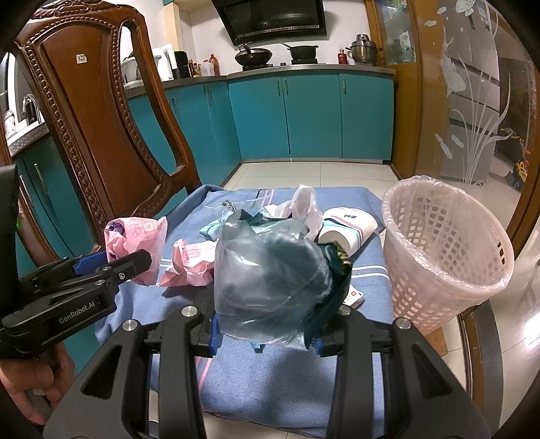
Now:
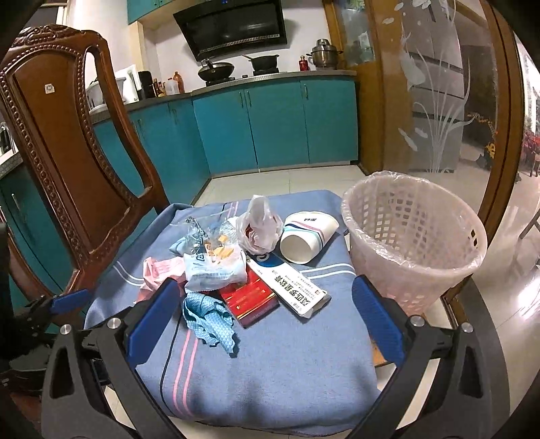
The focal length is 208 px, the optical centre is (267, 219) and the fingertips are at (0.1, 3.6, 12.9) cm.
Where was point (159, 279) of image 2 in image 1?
[189, 264]
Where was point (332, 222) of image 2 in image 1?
[371, 222]
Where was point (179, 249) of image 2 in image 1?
[211, 233]
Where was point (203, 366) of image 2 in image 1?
[223, 359]
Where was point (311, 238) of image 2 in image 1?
[352, 236]
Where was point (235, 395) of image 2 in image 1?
[254, 392]
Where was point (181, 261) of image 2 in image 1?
[213, 246]
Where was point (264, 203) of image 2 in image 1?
[310, 195]
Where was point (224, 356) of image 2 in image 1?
[248, 351]
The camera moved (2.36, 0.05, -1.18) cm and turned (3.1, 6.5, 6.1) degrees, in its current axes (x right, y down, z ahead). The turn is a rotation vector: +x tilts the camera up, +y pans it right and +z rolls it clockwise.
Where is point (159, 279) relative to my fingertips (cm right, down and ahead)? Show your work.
Same point in image 1: (189, 264)
Lens distortion: too large to triangulate
Estimated depth ≈ 22.0 cm
Right of the camera ≈ -13.1 cm
Down from the camera ≈ 7.3 cm
Offset = (right, down, depth) - fingertips = (-13.1, 7.3, 22.0) - (0.1, 3.6, 12.9) = (-13.2, 3.7, 9.1) cm
Between the fingers? no
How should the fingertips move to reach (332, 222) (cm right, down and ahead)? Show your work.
Same point in image 1: (371, 222)
Lens distortion: too large to triangulate
Estimated depth ≈ 31.9 cm
Right of the camera ≈ 10.3 cm
Down from the camera ≈ 0.5 cm
Offset = (right, down, depth) - fingertips = (10.3, 0.5, 31.9) - (0.1, 3.6, 12.9) = (10.2, -3.1, 19.0) cm
Between the fingers? no
